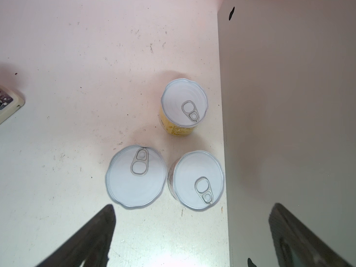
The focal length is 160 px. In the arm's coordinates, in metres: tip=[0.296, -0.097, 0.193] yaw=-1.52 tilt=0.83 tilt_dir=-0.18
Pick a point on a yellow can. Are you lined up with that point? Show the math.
Yellow can: at (183, 104)
Spot straight below the gripper: (161, 195)
Error right in the picture ≈ 0.020 m
Error up in the picture ≈ 0.122 m
Picture right, in the arm's axes = (cos(yaw), sin(yaw)) = (cos(-1.52), sin(-1.52)) = (0.051, -0.999)
Picture up, in the arm's axes = (-sin(yaw), cos(yaw)) = (0.999, 0.051)
Move = error right × picture right + error up × picture up = 0.020 × (0.051, -0.999) + 0.122 × (0.999, 0.051) = (0.123, -0.014) m
Target = tip + move = (0.296, -0.097) + (0.123, -0.014) = (0.419, -0.111) m
Distance to move = √(0.123² + (-0.014)²) = 0.124 m
Lined up (within 0.02 m)? 0.124 ≥ 0.02, so no
